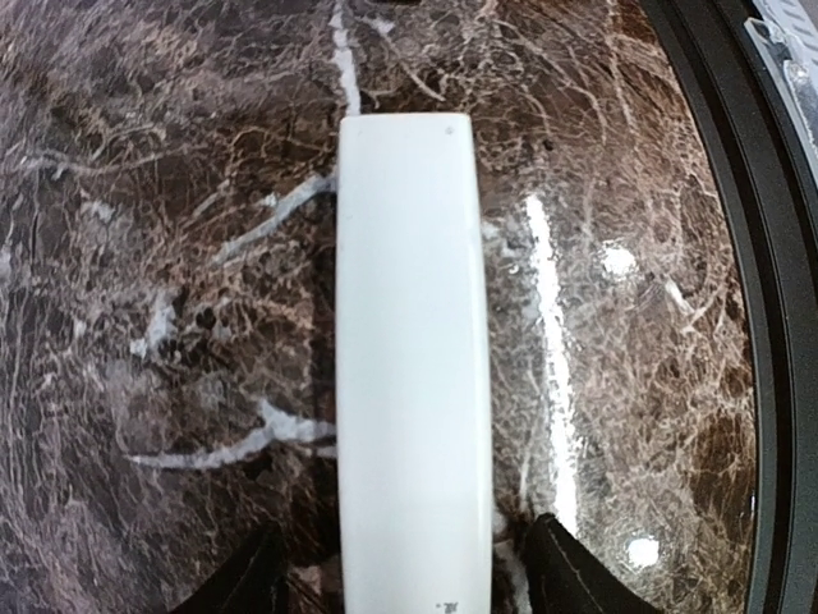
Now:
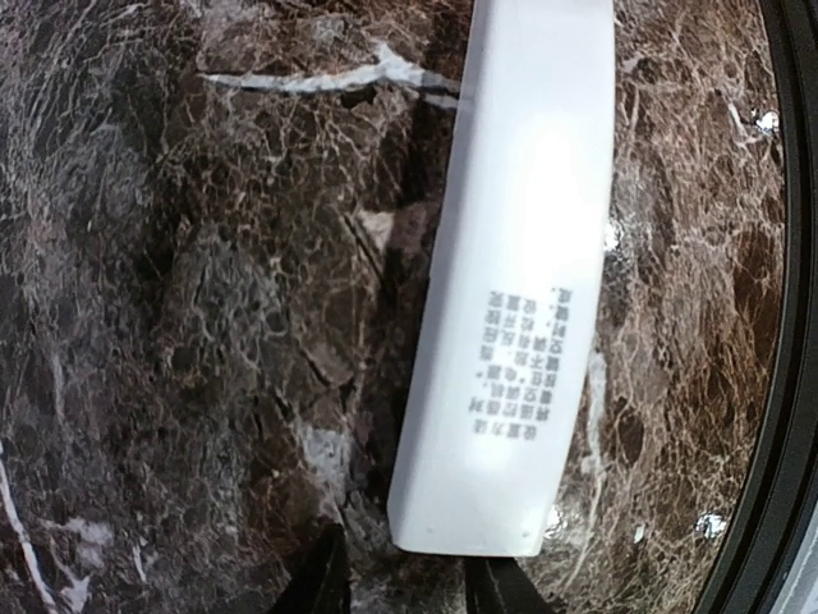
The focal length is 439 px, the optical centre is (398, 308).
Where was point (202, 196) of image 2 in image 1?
[169, 565]
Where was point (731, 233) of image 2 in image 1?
[683, 444]
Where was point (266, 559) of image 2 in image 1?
out of view
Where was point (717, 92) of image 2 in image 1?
[649, 277]
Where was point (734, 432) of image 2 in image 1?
[715, 612]
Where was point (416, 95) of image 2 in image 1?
[308, 452]
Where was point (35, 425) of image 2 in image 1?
out of view
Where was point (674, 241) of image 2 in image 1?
[610, 493]
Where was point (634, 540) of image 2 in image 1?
out of view
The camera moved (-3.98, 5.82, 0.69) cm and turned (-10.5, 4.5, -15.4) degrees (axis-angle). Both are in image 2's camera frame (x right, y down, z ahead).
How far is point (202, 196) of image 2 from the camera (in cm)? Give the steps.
Same point in image 1: (169, 565)
Lens distortion: too large to triangulate
Depth by eye ~ 9.2 cm
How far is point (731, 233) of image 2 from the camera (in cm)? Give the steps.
Same point in image 1: (683, 444)
Lens distortion: too large to triangulate
Depth by eye ~ 10.2 cm
